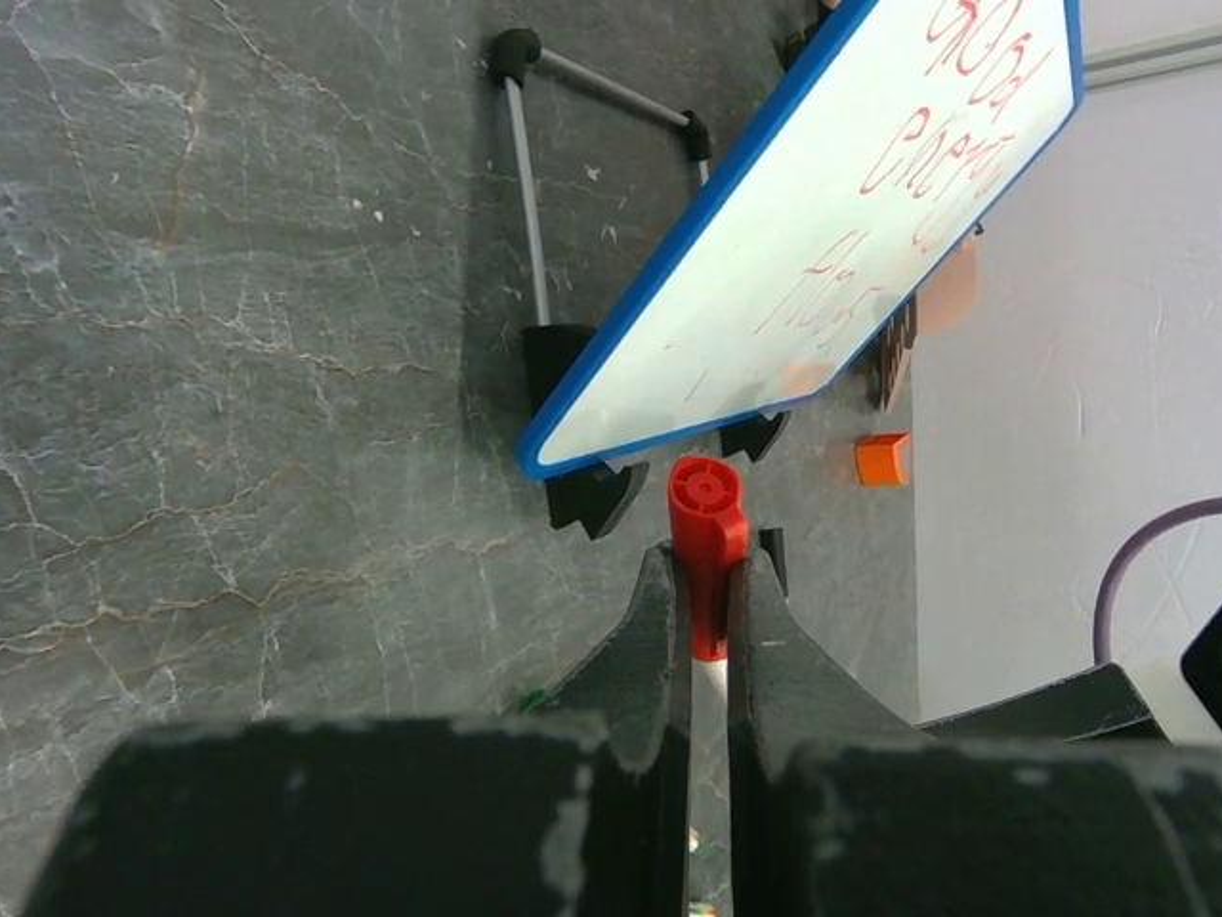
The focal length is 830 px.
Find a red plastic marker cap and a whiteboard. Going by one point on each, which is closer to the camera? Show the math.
Red plastic marker cap: pixel (703, 482), depth ≈ 13.3 cm
Whiteboard: pixel (928, 94), depth ≈ 24.9 cm
Compare the depths: 13.3 < 24.9
Closer: red plastic marker cap
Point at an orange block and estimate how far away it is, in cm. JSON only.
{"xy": [877, 449], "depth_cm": 64.9}
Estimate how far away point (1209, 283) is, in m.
0.807
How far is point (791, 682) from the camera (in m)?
0.086
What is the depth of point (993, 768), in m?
0.034
